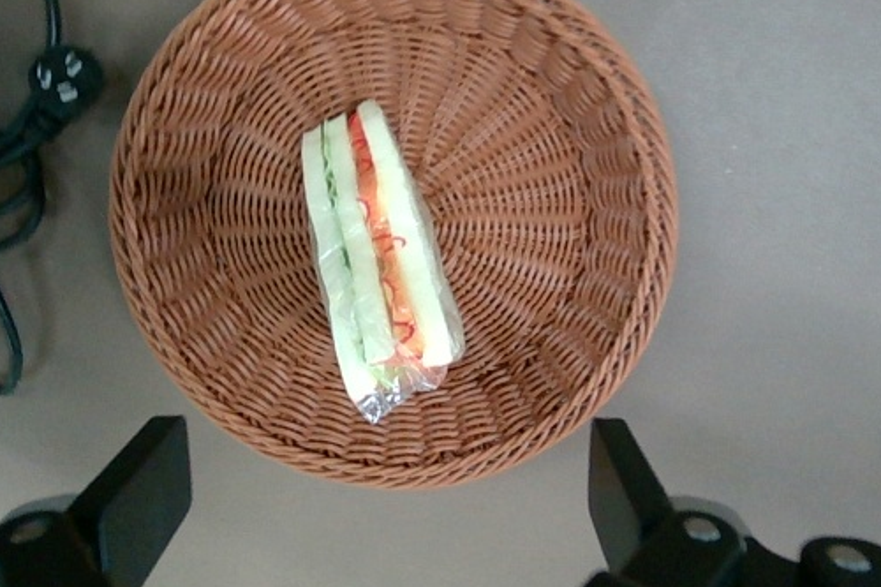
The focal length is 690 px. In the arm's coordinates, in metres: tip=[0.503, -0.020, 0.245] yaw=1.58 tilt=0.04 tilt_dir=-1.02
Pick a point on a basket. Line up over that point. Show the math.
Basket: at (524, 117)
Going straight down, the gripper lands at: (427, 265)
Offset right in the image: about 0.050 m
Offset up in the image: about 0.063 m
Image right, in the arm's axes = (cos(yaw), sin(yaw)) = (cos(1.58), sin(1.58)) = (-0.009, 1.000)
Image up, in the arm's axes = (-sin(yaw), cos(yaw)) = (-1.000, -0.009)
Move = offset right * image right + offset up * image up = 0.050 * (-0.009, 1.000) + 0.063 * (-1.000, -0.009) = (-0.063, 0.049) m
Goal = tip + move = (0.503, -0.020) + (-0.063, 0.049) = (0.440, 0.029) m
Distance to move = sqrt((-0.063)^2 + 0.049^2) = 0.080 m
Already lined up (within 0.02 m)? 0.080 >= 0.02, so no
